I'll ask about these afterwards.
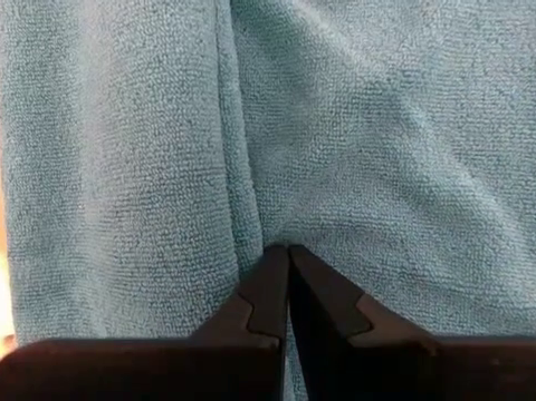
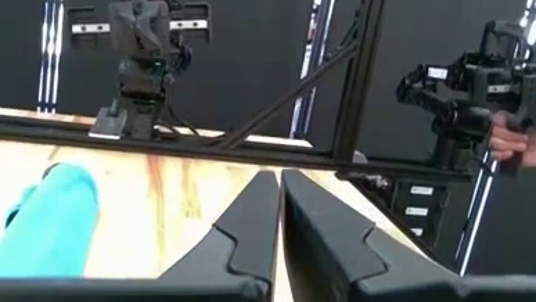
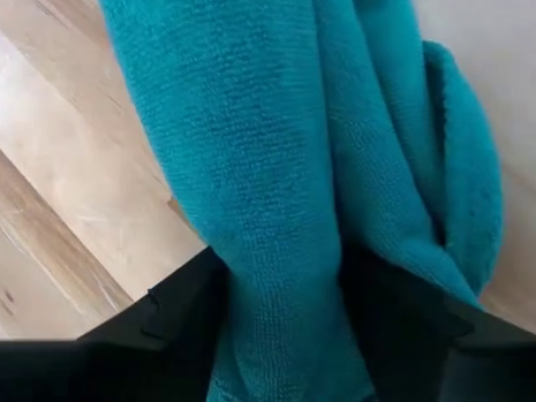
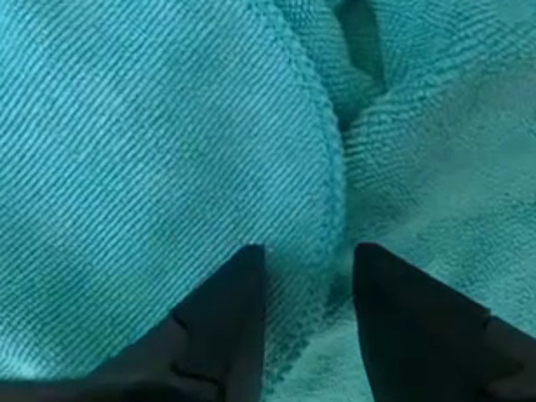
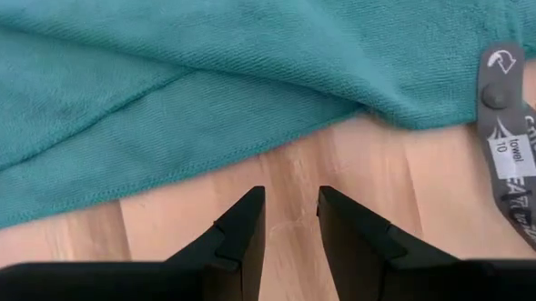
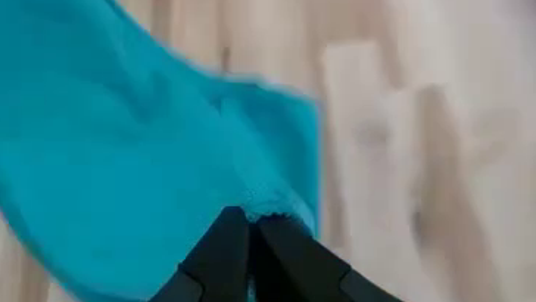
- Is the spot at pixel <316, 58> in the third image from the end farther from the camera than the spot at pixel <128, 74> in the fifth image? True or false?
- False
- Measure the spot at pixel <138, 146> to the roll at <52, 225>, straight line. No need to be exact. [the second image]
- 14 inches
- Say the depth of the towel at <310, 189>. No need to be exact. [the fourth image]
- 4 inches
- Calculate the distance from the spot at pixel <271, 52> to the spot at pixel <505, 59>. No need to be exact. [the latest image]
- 7 inches
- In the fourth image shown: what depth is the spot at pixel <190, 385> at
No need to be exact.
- 2 inches
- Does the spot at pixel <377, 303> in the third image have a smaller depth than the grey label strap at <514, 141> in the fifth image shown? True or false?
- True
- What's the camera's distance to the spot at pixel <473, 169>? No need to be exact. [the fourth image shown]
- 4 inches
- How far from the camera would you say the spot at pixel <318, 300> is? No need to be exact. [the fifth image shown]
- 5 inches
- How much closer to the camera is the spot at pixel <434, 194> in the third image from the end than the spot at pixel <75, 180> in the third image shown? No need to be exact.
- 2 inches
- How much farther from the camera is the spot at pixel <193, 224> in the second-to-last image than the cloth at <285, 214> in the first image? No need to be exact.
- 1 inch
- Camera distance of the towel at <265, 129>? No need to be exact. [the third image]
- 3 inches
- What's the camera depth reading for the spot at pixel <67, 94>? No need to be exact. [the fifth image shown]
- 5 inches
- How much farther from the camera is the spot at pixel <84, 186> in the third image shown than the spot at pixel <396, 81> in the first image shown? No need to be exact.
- 2 inches
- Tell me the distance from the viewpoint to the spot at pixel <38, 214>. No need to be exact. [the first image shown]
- 4 inches
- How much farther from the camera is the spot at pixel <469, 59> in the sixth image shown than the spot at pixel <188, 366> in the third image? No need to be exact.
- 13 inches
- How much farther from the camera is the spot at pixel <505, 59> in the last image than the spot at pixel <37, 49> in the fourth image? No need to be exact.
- 12 inches
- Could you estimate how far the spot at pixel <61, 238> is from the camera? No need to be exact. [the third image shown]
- 6 inches
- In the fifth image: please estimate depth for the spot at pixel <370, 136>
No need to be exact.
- 5 inches
